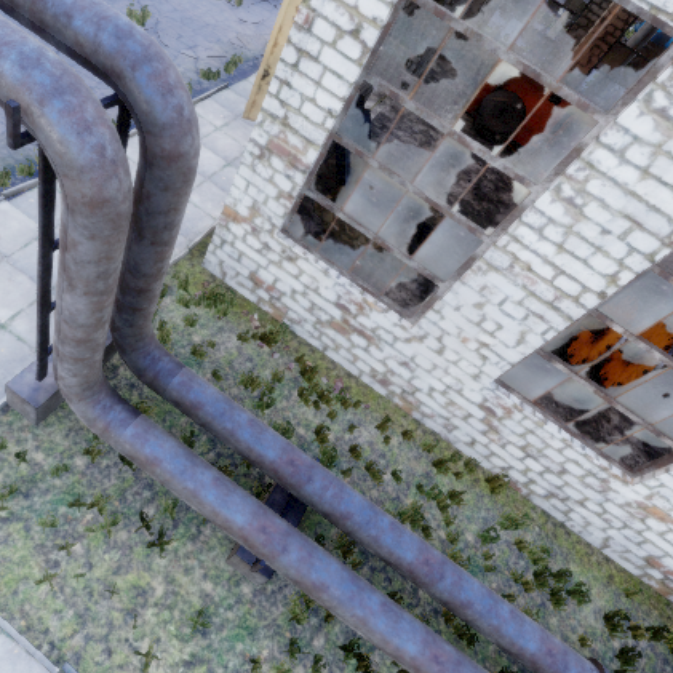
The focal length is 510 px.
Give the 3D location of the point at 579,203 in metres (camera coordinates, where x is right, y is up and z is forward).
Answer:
(3.01, 1.69, 6.92)

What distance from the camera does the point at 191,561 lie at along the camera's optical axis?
23.1 feet

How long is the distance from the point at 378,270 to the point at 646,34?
1731 cm

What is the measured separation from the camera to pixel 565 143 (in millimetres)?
19398

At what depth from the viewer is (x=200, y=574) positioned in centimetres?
703

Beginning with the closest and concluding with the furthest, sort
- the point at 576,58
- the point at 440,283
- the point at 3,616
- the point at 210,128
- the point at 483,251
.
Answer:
the point at 3,616, the point at 483,251, the point at 440,283, the point at 210,128, the point at 576,58

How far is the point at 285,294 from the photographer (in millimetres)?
9809

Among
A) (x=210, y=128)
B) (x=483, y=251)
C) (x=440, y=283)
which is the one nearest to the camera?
(x=483, y=251)

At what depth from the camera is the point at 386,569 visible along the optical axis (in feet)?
27.5

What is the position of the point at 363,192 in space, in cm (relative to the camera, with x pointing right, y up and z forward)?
(60, 358, 1279)

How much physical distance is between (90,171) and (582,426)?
1150cm

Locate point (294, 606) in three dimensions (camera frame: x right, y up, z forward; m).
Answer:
(-0.63, -3.82, 7.33)

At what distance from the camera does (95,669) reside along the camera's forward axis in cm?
589

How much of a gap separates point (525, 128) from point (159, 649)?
64.7 feet

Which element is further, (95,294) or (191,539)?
(191,539)

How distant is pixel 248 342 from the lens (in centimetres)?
963

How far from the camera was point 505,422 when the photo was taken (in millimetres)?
9660

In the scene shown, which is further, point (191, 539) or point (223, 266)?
point (223, 266)

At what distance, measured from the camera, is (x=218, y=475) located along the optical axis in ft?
21.7

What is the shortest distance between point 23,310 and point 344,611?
263 inches

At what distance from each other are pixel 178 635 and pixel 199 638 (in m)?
0.28

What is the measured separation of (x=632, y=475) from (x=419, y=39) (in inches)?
571
